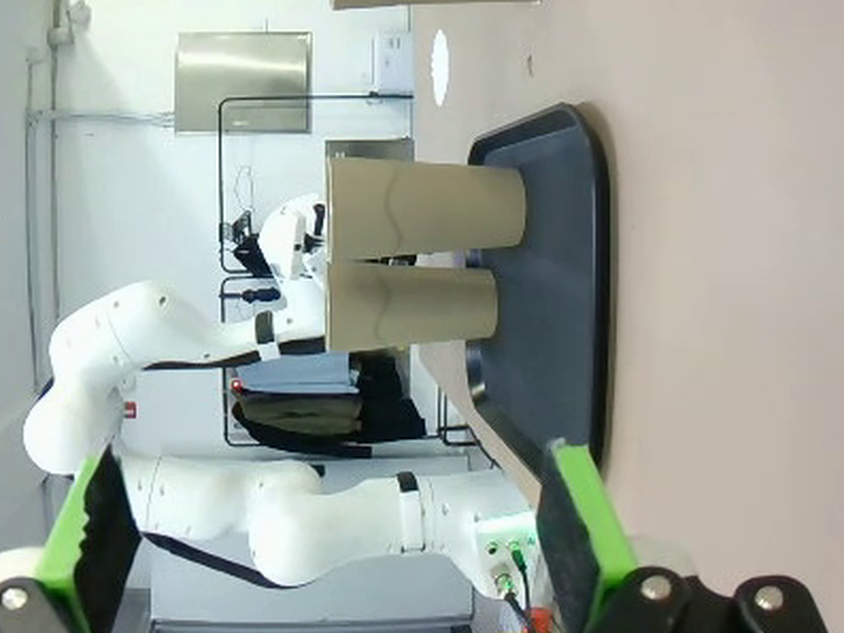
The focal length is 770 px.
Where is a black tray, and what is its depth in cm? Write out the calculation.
Pixel: (538, 374)
Edges: (537, 115), (537, 470)
Size in pixels = 470 - 115 = 355 px
Physical size ~ 26.1 cm
Depth = focal length * physical size / size in pixels = 770 * 26.1 / 355 = 56.6 cm
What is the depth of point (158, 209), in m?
4.271
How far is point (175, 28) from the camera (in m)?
4.213
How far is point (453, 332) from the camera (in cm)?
69.5
